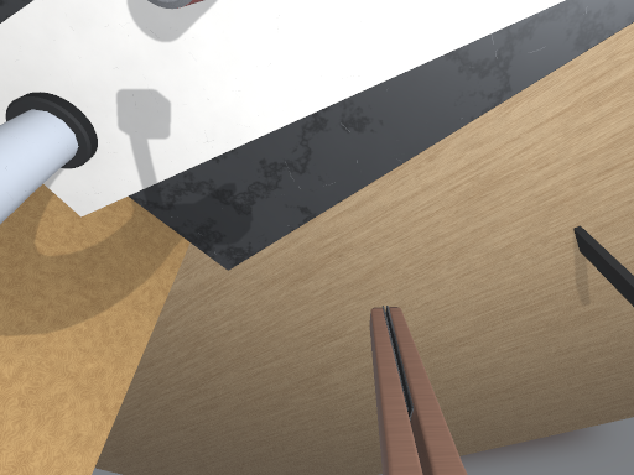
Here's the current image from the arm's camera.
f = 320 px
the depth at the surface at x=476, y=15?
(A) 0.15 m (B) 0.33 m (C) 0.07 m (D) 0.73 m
B
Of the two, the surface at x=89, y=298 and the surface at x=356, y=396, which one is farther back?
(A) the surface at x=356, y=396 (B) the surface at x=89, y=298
A
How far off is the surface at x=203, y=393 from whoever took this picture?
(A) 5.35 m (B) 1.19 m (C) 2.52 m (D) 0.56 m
C
